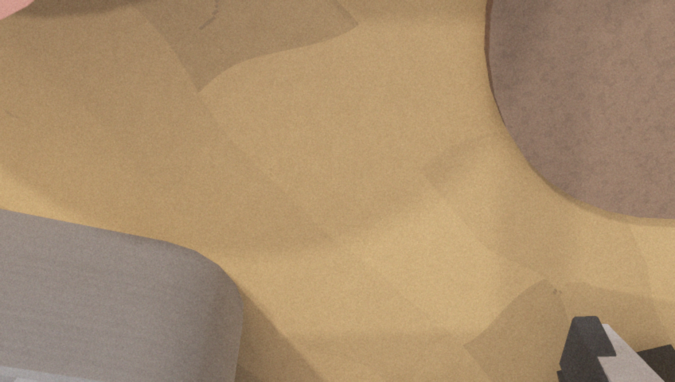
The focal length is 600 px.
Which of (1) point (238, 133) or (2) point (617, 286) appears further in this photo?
(2) point (617, 286)

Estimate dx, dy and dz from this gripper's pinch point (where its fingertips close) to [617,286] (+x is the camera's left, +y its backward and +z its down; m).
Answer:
(-0.070, -0.011, -0.012)

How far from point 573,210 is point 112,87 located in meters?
0.10

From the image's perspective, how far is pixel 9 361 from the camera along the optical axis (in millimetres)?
102

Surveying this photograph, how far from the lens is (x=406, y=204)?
5.21 inches

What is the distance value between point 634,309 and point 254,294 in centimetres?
9.6

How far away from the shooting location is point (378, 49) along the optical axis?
11.2 centimetres

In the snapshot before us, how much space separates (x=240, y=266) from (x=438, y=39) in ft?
0.23

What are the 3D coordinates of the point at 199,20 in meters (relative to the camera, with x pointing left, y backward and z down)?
(0.025, -0.108, -0.031)

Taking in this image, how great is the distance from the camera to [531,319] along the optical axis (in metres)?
0.15

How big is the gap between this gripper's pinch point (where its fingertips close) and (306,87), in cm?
5.9

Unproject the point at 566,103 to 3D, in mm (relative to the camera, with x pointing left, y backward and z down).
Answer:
(-44, -115, -17)

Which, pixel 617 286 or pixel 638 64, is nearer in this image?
pixel 638 64

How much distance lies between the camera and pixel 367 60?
113mm

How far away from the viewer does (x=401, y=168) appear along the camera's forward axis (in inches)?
5.00

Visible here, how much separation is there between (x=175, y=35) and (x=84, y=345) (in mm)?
59

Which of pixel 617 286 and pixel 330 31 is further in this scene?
pixel 617 286

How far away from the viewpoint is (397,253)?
14.0cm

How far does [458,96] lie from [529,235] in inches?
1.60

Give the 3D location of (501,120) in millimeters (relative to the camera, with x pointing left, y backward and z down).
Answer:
(-33, -121, -14)

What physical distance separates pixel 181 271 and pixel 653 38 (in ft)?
0.34

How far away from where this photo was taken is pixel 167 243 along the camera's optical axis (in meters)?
0.14

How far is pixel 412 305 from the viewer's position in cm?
15.0

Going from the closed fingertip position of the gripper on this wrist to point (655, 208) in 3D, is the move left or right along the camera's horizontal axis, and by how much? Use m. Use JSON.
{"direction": "right", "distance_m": 0.069}
